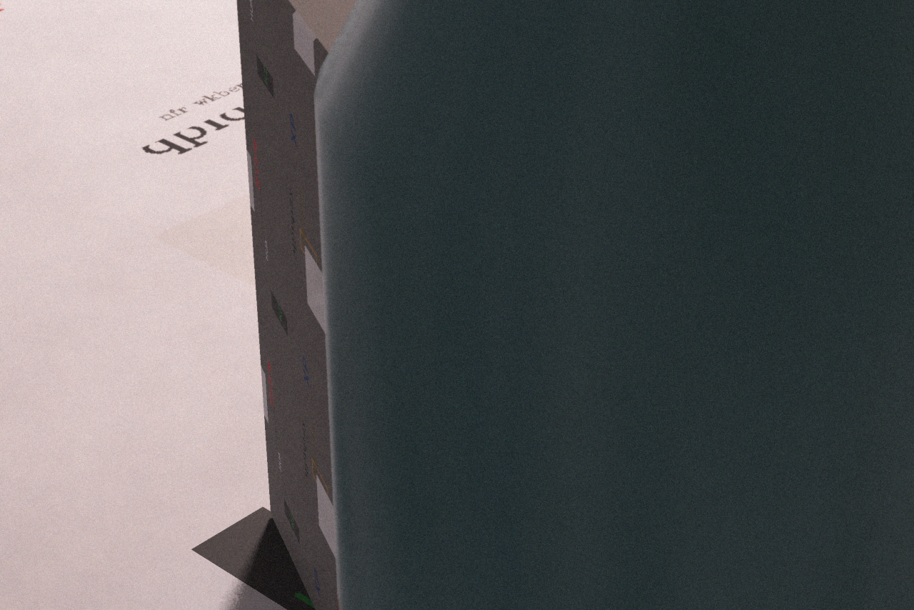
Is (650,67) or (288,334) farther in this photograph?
(288,334)

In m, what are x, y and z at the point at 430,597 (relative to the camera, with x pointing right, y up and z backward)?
(-0.003, -0.036, -0.246)

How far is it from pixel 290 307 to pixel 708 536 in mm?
269

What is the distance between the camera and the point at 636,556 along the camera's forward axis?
0.228 meters

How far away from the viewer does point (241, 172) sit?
74.2cm

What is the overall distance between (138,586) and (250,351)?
12.0cm

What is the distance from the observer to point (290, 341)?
0.492 metres

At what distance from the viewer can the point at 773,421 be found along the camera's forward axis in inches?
8.61

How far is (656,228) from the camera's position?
208mm

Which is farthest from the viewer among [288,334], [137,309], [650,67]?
[137,309]

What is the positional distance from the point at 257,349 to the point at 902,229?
1.435ft

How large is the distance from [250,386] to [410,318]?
0.394 meters

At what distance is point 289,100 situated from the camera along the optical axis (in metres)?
0.447

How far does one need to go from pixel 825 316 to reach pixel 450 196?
42mm

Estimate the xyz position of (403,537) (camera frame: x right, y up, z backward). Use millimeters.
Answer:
(-7, -28, -245)

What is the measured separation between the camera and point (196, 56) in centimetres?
83.5

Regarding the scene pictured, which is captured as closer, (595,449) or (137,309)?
(595,449)

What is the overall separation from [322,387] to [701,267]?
266mm

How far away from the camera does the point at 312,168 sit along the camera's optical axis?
17.23 inches

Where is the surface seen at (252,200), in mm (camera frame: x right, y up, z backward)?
(-52, 26, -505)

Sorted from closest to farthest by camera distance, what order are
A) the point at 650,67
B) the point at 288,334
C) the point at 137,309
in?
the point at 650,67, the point at 288,334, the point at 137,309

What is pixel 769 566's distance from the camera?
0.752 feet

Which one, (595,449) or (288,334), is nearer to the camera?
(595,449)
